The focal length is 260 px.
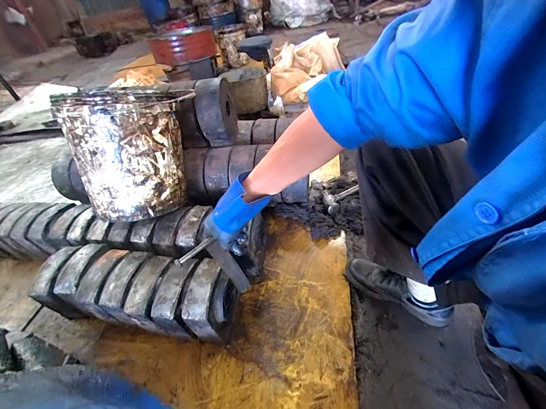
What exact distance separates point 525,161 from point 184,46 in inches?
88.66

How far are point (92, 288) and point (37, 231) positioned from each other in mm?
336

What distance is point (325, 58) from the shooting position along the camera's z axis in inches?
59.05

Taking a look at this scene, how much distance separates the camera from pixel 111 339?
0.697 m

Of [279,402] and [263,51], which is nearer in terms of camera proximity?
[279,402]

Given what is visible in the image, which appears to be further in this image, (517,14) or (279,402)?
(279,402)

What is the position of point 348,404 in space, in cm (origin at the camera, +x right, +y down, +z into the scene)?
(15.7, 41.4, 53.4)

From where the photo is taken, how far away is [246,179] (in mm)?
461

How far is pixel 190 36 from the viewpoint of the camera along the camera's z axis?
1996 millimetres

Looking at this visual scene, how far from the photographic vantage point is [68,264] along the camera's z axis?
0.677 meters

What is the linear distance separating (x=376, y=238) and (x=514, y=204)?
436mm

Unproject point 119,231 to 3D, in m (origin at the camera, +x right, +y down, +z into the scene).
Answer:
(-0.445, 0.077, 0.752)

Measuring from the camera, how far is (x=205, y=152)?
3.087 feet

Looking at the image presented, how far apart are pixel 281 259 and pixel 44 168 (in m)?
1.450

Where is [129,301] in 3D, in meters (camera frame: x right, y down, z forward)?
(-0.324, 0.219, 0.584)

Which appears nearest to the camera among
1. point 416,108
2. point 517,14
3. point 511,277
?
point 517,14

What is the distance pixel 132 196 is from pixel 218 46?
2090 mm

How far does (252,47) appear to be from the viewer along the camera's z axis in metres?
2.101

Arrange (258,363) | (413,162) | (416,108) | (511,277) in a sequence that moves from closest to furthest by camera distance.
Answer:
(511,277) → (416,108) → (413,162) → (258,363)

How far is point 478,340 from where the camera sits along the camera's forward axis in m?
0.511

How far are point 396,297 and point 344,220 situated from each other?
317 millimetres

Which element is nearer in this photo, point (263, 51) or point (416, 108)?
point (416, 108)

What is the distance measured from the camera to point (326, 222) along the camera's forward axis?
887 mm
